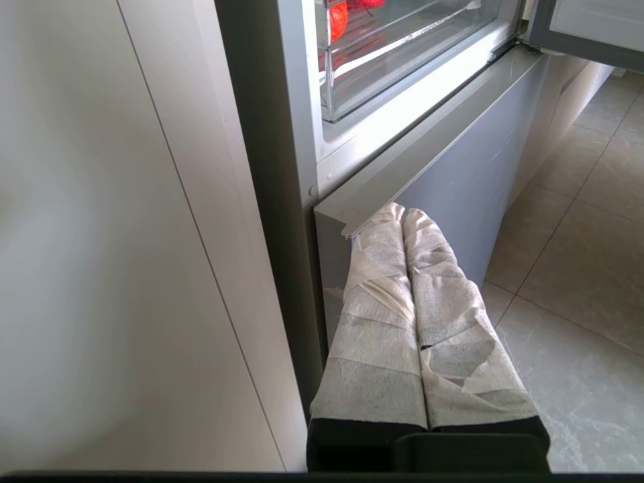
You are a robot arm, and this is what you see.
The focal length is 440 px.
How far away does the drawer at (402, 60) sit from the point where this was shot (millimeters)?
The z-distance from the camera to the drawer at (402, 60) is 589 mm.
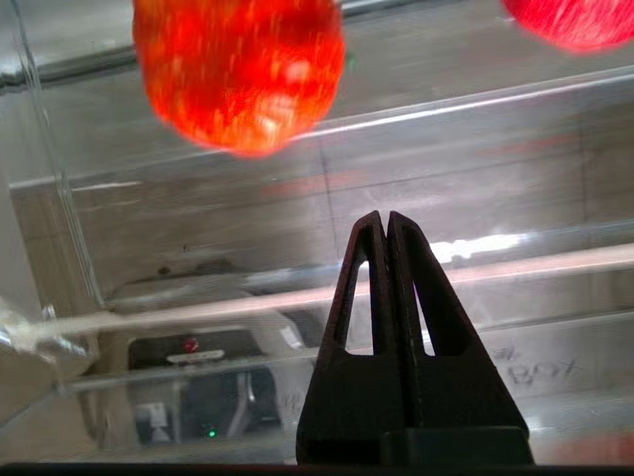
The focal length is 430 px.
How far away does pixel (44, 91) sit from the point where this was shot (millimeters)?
The z-distance from the camera to pixel (44, 91) is 295 mm.
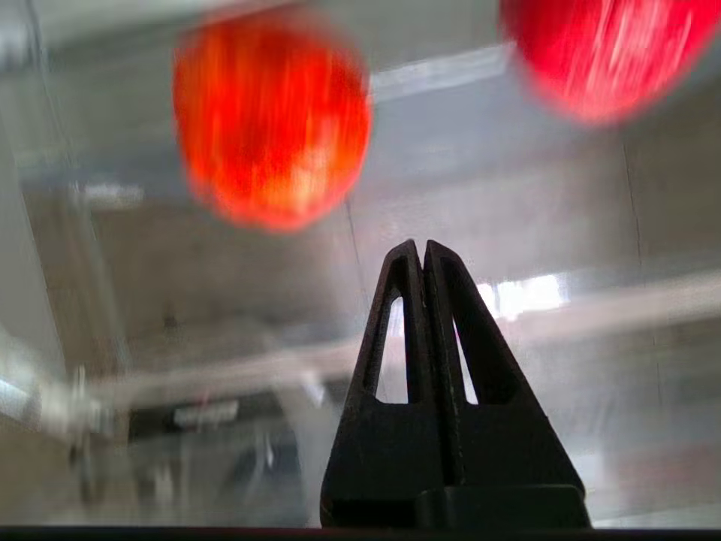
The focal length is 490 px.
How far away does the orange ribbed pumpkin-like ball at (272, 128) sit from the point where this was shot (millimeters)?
The z-distance from the camera to the orange ribbed pumpkin-like ball at (272, 128) is 185 mm.
